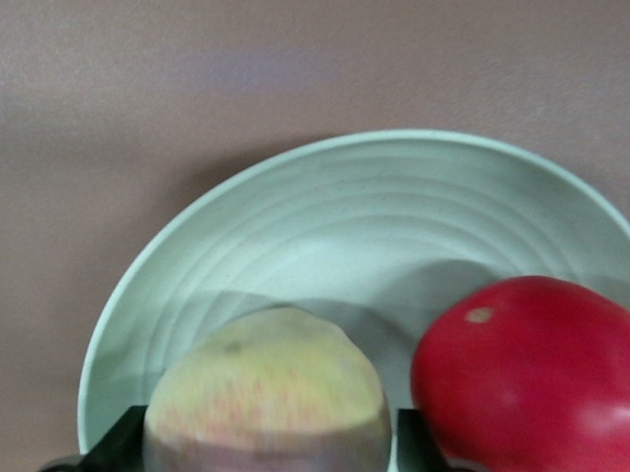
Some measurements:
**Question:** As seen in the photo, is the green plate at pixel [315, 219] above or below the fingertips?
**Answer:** above

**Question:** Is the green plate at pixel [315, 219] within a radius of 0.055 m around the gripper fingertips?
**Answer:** no

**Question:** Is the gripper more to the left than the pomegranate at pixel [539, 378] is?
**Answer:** yes

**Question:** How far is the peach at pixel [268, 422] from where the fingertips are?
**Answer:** 52 mm

